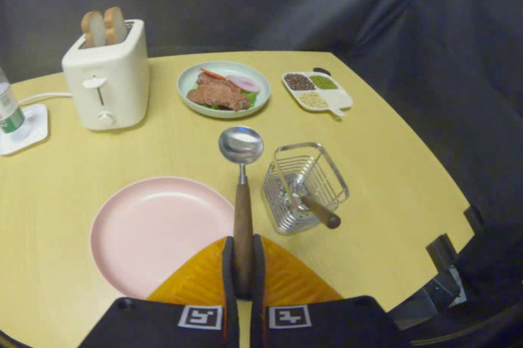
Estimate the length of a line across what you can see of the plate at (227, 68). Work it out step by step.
Real size ≈ 20.5 cm
Edge pixels: (177, 90), (270, 90)
Size in the image = 270 - 177 = 93 px
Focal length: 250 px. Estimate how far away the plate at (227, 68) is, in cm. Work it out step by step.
Distance from the camera = focal length * real size / size in the image = 250 * 20.5 / 93 = 55.1 cm
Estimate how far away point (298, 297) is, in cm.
7.8
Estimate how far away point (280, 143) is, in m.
0.463
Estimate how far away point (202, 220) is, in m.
0.319
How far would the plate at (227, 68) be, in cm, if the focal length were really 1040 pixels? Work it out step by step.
Distance from the camera = focal length * real size / size in the image = 1040 * 20.5 / 93 = 229.2 cm
